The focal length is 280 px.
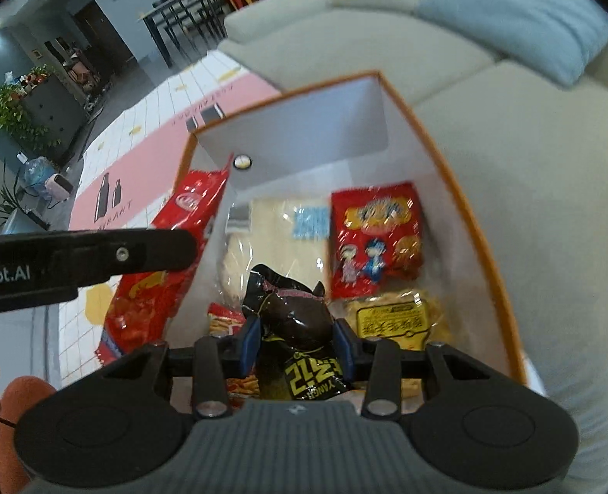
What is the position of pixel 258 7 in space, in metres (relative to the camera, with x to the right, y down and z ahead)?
(-0.162, -0.902, 0.807)

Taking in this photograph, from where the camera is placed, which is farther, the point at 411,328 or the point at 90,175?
the point at 90,175

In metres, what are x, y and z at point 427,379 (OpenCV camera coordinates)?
(0.036, 0.038, 0.073)

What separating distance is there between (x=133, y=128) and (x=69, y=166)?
2.278m

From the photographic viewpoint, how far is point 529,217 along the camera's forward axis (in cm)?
23.0

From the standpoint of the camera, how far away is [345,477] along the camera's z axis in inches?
1.45

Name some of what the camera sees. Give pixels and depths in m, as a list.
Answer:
- yellow-labelled bag (394, 318): 0.205 m
- red cartoon packet (377, 242): 0.247 m
- crumpled black packet (291, 320): 0.128 m

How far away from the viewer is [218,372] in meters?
0.069

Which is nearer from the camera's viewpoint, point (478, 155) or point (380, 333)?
point (380, 333)

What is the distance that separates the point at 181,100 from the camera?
0.649 metres

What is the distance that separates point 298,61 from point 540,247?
0.588 metres

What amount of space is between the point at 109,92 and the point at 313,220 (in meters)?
4.908

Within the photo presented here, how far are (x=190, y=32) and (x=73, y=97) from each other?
1.927m

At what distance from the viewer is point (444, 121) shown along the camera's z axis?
0.331 m

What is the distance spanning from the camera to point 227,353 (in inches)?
3.50

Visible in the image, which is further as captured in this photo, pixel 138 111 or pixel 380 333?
pixel 138 111

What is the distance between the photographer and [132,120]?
0.729m

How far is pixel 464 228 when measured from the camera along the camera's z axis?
0.158 m
